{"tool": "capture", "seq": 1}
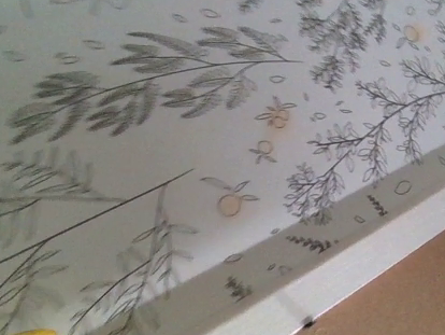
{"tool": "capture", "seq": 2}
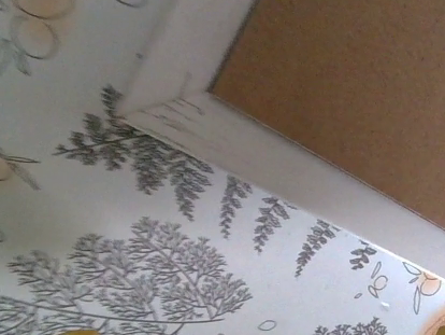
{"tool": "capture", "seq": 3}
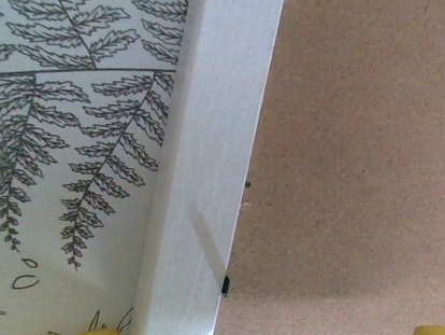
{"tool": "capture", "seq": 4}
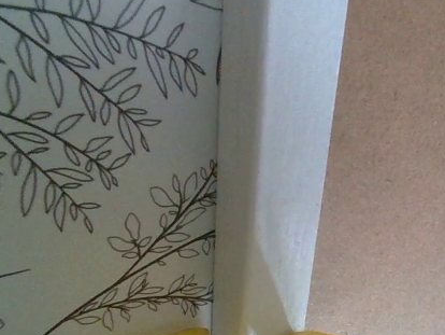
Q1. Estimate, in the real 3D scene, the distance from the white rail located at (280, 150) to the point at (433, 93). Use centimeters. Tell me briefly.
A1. Somewhere around 5.3 centimeters.

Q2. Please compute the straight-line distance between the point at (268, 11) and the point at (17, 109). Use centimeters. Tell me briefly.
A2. Best guess: 4.3 centimeters.

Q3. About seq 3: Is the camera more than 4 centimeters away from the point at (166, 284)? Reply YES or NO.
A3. YES.

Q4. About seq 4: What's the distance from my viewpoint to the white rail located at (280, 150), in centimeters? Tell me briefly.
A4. Its depth is about 7.9 centimeters.

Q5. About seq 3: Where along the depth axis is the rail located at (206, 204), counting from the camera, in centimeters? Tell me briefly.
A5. Looks like 9.7 centimeters.

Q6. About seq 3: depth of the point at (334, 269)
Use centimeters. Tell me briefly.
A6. Looks like 10.8 centimeters.

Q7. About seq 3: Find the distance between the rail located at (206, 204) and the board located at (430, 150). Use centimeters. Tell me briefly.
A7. approx 6.3 centimeters

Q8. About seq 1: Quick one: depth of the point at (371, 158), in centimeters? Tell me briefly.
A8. 17.8 centimeters.

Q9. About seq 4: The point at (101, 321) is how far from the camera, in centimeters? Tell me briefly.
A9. Estimated at 8.5 centimeters.

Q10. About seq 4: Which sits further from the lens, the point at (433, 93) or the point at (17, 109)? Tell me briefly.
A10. The point at (433, 93) is further away.

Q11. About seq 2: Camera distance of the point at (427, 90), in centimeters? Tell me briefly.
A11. Roughly 13.0 centimeters from the viewpoint.

